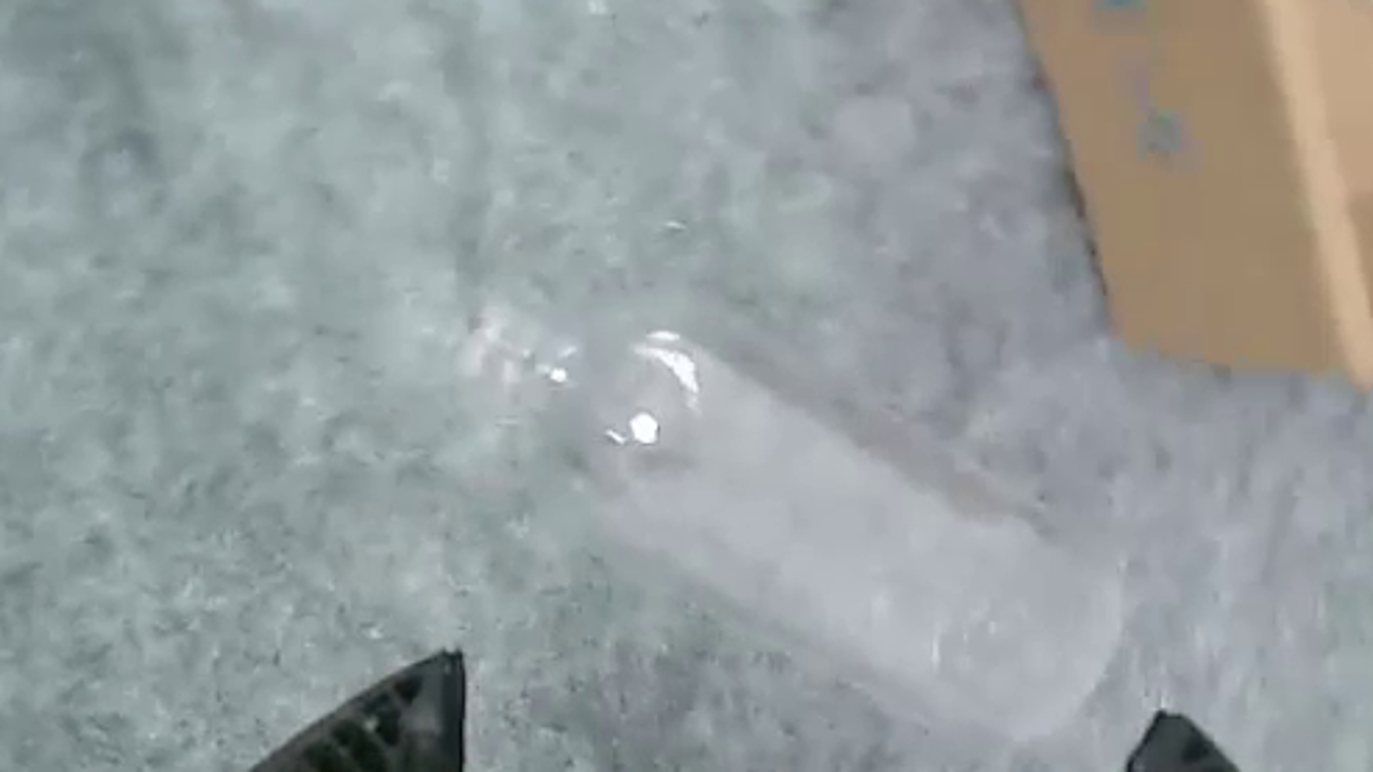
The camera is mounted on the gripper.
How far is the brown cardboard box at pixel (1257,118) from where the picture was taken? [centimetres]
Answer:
The brown cardboard box at pixel (1257,118) sits about 17.6 cm away.
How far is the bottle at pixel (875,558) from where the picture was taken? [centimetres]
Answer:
The bottle at pixel (875,558) sits about 23.0 cm away.
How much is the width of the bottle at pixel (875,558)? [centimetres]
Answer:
Approximately 3.9 cm.
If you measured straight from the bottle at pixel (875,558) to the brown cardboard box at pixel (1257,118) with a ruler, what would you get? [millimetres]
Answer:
I'd say 93 mm.
